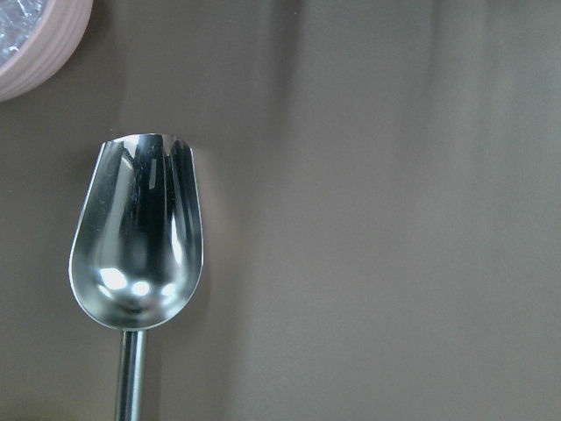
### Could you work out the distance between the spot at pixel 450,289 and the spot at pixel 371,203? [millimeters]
~91 mm

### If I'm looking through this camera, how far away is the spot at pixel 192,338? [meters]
~0.33 m

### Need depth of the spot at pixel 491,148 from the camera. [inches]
~12 in

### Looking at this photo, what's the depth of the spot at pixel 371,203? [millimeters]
~313 mm

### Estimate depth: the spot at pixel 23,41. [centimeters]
~25 cm

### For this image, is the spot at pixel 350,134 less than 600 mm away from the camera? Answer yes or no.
Yes

